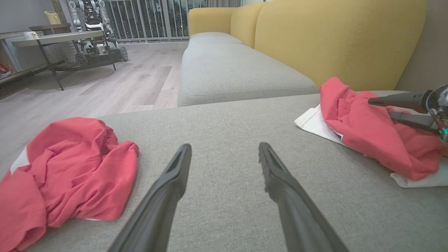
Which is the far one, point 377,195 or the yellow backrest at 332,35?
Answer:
the yellow backrest at 332,35
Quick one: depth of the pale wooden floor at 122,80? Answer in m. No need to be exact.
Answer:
The depth is 1.80 meters.
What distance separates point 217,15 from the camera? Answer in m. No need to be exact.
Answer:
I'd estimate 2.45 meters.
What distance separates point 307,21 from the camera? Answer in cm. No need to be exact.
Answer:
It's 78 centimeters away.
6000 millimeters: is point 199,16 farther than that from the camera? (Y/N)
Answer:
N
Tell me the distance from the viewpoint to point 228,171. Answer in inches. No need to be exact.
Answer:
Looks like 9 inches.
